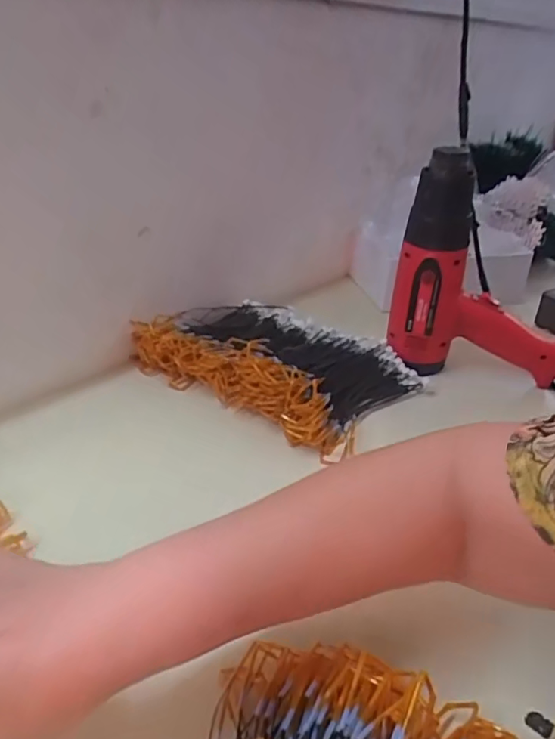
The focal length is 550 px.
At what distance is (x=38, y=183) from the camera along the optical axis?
56.4 centimetres

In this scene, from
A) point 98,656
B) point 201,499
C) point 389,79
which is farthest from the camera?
point 389,79

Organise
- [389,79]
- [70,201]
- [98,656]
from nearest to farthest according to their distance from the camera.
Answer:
[98,656] < [70,201] < [389,79]

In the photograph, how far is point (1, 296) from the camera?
1.862 ft

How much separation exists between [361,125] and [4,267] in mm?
528

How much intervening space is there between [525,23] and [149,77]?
0.637 metres

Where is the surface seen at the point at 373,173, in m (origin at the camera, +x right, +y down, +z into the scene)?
(0.149, -0.305, 0.852)

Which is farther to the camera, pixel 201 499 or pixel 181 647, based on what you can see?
pixel 201 499

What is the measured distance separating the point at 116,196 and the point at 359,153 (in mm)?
392

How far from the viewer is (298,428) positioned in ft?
1.643

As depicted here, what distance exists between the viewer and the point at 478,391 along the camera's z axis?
62.0 cm

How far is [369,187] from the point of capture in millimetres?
866

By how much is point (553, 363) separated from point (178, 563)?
0.482 meters

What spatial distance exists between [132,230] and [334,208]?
39.3 centimetres

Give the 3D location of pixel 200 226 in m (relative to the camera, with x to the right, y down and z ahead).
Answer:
(-0.097, -0.182, 0.694)

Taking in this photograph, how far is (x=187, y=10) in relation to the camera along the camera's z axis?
49.4cm

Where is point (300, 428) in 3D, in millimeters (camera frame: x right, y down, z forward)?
(21, 54, 501)

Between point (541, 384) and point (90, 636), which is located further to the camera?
point (541, 384)

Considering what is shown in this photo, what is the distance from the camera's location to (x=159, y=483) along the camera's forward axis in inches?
19.57

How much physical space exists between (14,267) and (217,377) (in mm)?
241

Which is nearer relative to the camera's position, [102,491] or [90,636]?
[90,636]

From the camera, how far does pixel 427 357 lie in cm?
61.4

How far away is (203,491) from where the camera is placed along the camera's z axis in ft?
1.597
